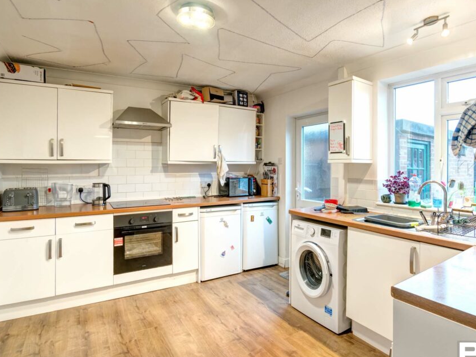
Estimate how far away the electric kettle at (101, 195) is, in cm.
317.9
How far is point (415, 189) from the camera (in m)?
2.701
